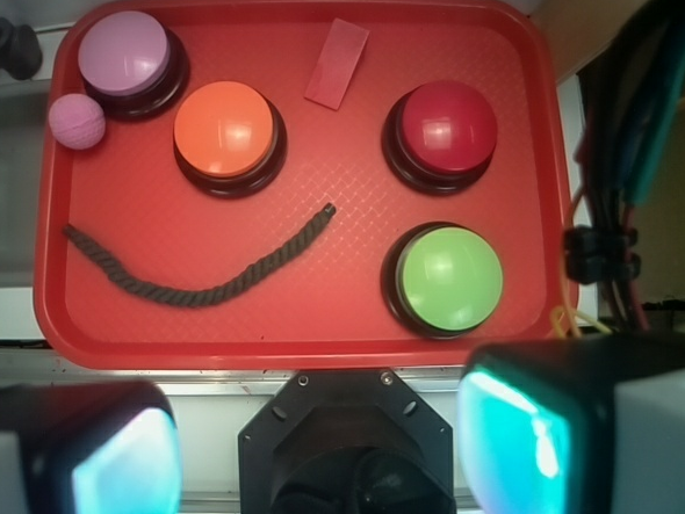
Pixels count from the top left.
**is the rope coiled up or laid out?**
laid out in a curve

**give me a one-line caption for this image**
Four domed push buttons, a ball, a rope and a small block on a red tray, seen from above.

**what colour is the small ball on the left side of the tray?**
The ball is pinkish purple.

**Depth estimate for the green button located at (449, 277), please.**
I'd say 26.5 centimeters.

